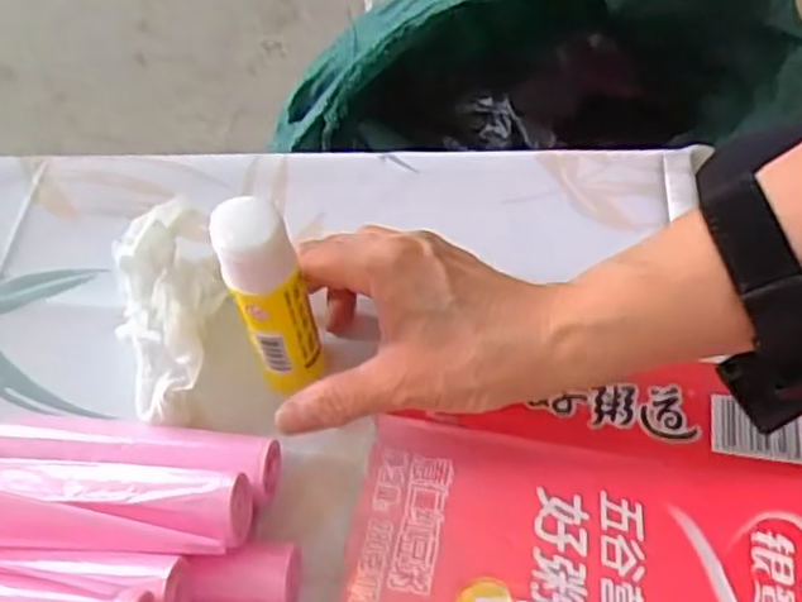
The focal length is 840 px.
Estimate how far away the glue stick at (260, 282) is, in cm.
34.2
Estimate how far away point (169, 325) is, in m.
0.372
